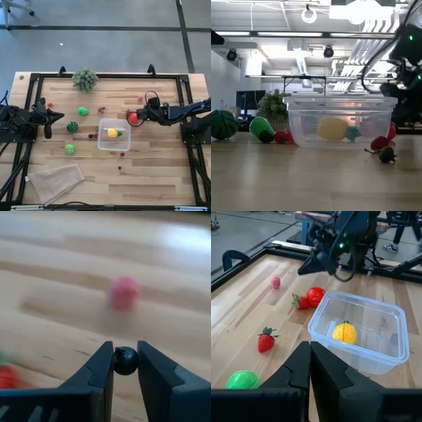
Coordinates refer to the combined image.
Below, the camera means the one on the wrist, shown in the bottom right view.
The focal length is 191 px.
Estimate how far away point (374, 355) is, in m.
0.300
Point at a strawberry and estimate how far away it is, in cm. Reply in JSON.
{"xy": [298, 302], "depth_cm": 49.6}
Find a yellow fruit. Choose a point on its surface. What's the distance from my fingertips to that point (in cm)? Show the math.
Where the fingertips would meet: pixel (313, 351), depth ~ 11.0 cm
Yellow fruit: pixel (344, 333), depth ~ 37.3 cm
Forward = object depth - fingertip depth = 37.3 - 11.0 = 26.3 cm
Right of the fingertips ~ 8.6 cm
Down from the fingertips ~ 1.0 cm
Straight-line distance = sqrt(forward**2 + right**2 + down**2) = sqrt(26.3**2 + 8.6**2 + 1.0**2) = 27.7 cm
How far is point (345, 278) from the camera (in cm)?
65.6
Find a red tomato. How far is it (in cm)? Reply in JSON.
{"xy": [315, 296], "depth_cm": 48.3}
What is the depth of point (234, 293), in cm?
52.8
